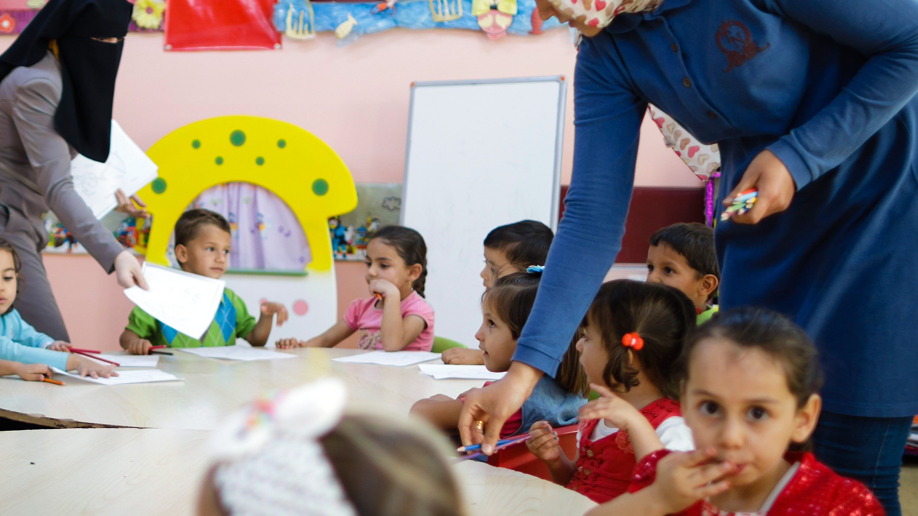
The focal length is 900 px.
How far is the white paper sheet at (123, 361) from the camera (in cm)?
222.1
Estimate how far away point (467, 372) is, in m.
2.055
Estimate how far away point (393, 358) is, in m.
2.336
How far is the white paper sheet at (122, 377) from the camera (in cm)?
199.5
